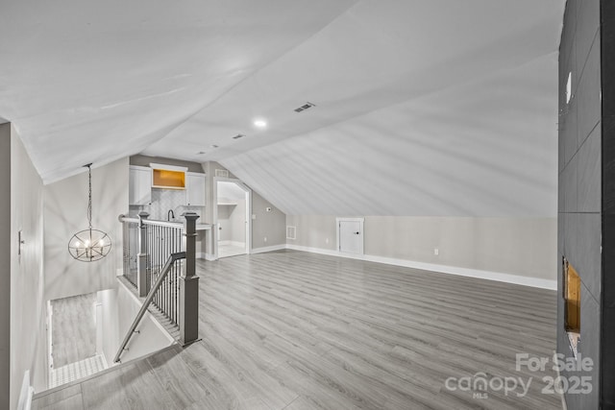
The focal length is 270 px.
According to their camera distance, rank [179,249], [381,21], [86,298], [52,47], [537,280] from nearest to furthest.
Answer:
[52,47] < [381,21] < [179,249] < [537,280] < [86,298]

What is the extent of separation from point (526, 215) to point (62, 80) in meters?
5.96

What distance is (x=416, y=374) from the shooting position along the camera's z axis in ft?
7.29

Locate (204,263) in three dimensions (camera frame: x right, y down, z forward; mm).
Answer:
(-2559, 1452, 6695)

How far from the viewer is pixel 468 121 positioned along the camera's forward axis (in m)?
3.26

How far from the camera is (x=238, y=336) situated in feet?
9.55

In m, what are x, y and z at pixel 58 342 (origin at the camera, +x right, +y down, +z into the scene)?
(-6.20, 3.42, 6.72)

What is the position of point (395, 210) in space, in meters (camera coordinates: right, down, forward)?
(2.00, 0.13, 6.16)

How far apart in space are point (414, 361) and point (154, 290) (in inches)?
108

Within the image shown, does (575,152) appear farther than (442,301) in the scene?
No

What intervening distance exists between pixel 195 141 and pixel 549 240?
21.3 ft

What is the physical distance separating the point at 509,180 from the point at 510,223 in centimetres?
141

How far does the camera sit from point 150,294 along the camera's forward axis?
3.02m

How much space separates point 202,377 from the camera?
7.25 ft

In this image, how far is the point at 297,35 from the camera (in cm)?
190

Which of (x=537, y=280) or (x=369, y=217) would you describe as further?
(x=369, y=217)

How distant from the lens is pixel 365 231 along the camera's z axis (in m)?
7.04

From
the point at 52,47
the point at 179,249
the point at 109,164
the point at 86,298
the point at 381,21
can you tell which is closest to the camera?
the point at 52,47

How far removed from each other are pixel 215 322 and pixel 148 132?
2483 millimetres

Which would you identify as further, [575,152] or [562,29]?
[562,29]

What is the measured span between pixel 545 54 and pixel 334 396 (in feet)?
10.7

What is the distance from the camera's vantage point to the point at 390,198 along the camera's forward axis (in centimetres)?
570

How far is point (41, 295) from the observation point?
415cm
